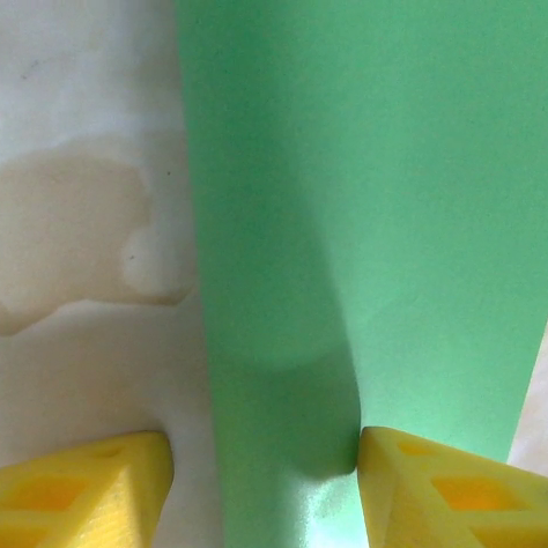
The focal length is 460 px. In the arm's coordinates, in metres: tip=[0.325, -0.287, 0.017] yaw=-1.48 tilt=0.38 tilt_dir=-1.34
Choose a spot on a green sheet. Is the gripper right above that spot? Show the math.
Green sheet: at (392, 153)
Where the gripper would land: (258, 447)
Gap right in the picture ≈ 0.024 m
Gap up in the picture ≈ 0.058 m
Picture right, in the arm's axes = (cos(yaw), sin(yaw)) = (cos(-1.48), sin(-1.48)) = (0.091, -0.996)
Picture up, in the arm's axes = (-sin(yaw), cos(yaw)) = (0.996, 0.091)
Move = gap right × picture right + gap up × picture up = 0.024 × (0.091, -0.996) + 0.058 × (0.996, 0.091) = (0.060, -0.019) m
Target = tip + move = (0.325, -0.287) + (0.060, -0.019) = (0.385, -0.306) m
Distance to move = √(0.060² + (-0.019)²) = 0.063 m
Lined up (within 0.02 m)? 0.063 ≥ 0.02, so no
